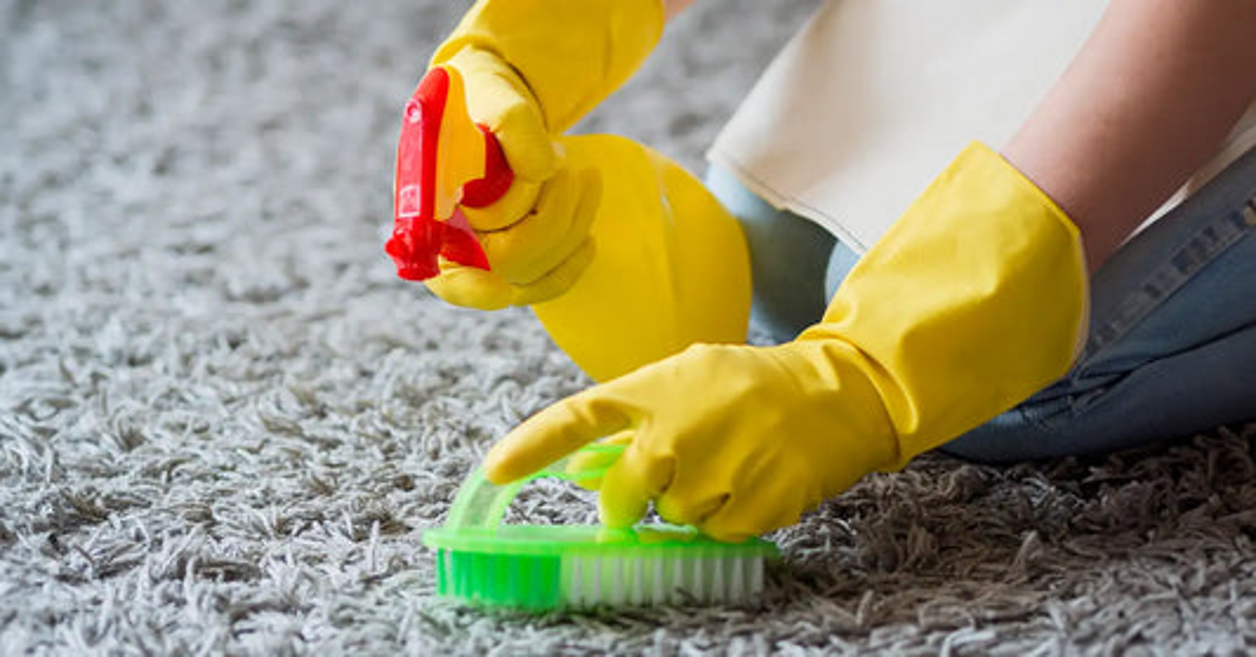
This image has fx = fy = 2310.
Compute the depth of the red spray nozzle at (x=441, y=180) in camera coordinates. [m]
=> approximately 1.05 m
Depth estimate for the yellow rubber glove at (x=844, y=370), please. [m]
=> approximately 0.99 m
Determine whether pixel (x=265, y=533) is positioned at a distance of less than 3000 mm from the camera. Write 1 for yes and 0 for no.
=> 1
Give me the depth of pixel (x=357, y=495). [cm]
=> approximately 111 cm
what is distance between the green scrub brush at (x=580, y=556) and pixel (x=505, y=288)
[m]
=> approximately 0.19 m
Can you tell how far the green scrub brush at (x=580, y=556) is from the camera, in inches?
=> approximately 38 in
